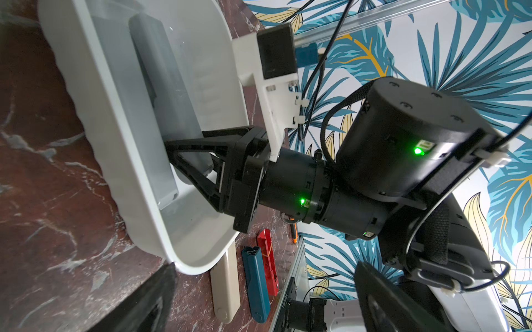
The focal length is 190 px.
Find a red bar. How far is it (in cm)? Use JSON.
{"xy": [270, 264], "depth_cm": 43.0}
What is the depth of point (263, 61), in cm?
13.7
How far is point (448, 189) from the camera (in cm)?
12.4
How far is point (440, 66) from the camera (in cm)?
55.5
